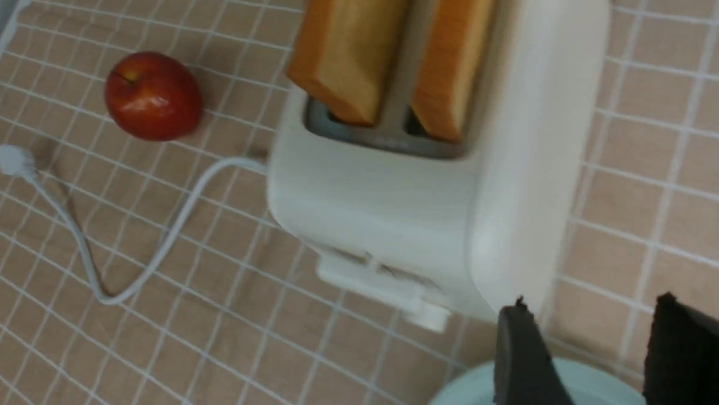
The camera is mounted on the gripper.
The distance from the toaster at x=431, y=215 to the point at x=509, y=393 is one hundred fifty-two millimetres.
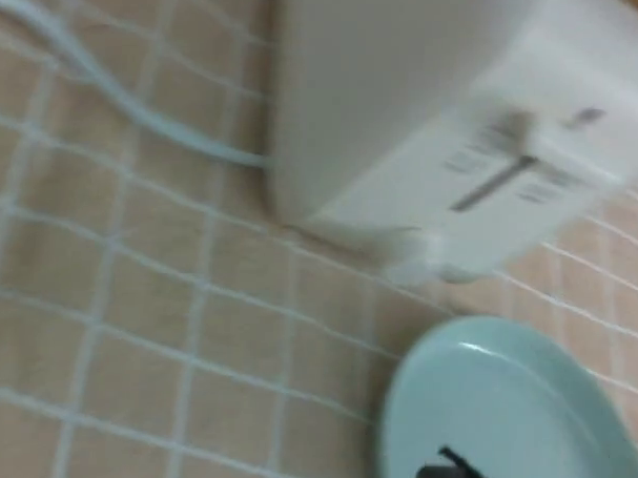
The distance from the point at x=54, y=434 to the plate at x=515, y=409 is two hundred sixty-six millimetres.
